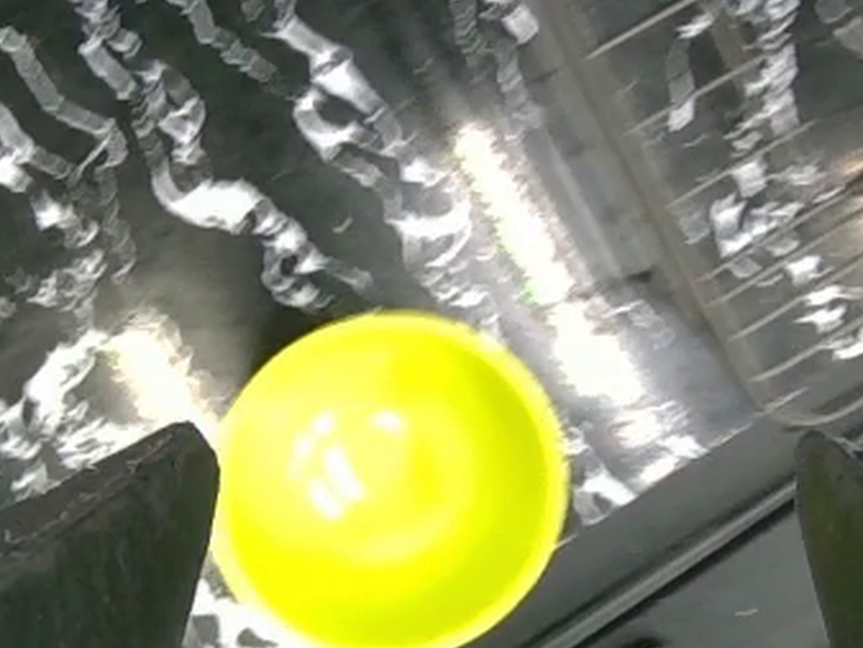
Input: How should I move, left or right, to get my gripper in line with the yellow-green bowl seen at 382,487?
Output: Going by the photo, left.
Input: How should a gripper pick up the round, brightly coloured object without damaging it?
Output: Grip it gently by its rim or sides and avoid squeezing too hard.
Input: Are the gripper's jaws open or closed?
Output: Open
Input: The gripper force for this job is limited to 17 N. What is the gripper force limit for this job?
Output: 17 N
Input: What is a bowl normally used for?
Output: It is normally used to hold food or other small items.
